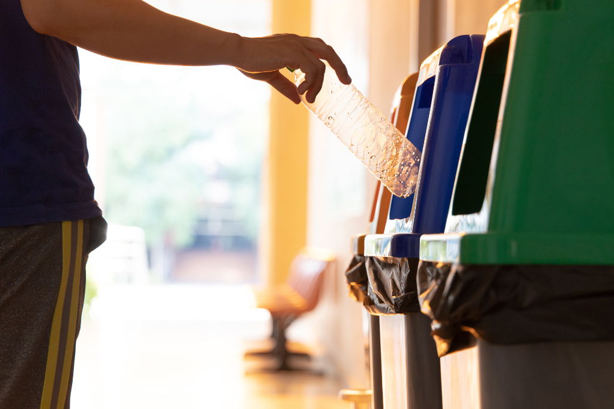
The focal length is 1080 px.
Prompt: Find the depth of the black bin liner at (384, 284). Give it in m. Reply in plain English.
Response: I'd estimate 1.67 m.

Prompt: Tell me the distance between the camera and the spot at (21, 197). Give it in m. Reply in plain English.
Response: I'd say 1.48 m.

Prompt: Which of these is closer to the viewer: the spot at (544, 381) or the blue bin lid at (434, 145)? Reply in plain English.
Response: I'd say the spot at (544, 381).

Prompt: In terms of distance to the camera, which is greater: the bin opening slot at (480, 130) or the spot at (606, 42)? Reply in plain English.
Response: The bin opening slot at (480, 130) lies farther out.

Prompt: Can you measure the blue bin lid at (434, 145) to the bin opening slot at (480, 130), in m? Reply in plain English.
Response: Close to 0.08 m.

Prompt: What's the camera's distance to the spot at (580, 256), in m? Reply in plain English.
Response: Depth: 1.30 m.

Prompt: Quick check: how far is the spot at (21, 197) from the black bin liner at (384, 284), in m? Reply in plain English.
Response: Estimated: 0.55 m.

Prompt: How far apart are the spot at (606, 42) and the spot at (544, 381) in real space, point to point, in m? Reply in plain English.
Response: 0.43 m or so.

